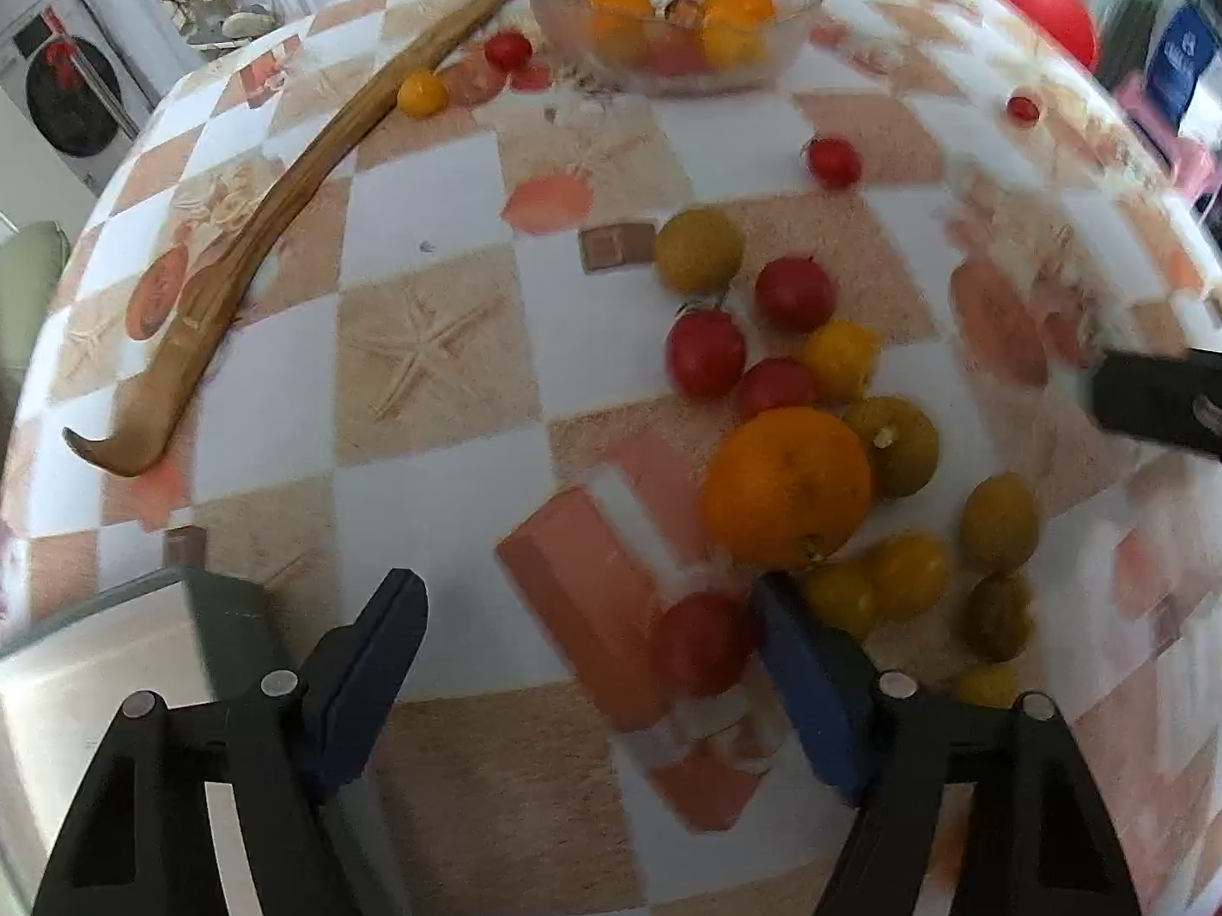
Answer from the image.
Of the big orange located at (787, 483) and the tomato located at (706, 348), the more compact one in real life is the tomato.
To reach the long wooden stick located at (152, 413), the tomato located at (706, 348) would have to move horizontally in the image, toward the left.
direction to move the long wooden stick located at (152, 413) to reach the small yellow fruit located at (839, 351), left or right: right
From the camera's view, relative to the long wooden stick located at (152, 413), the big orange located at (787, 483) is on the right.
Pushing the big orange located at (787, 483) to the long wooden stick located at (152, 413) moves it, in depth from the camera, farther
